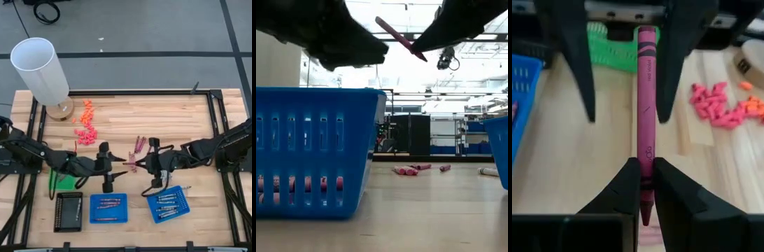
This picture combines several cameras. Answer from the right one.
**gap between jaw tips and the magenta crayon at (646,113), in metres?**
0.027 m.

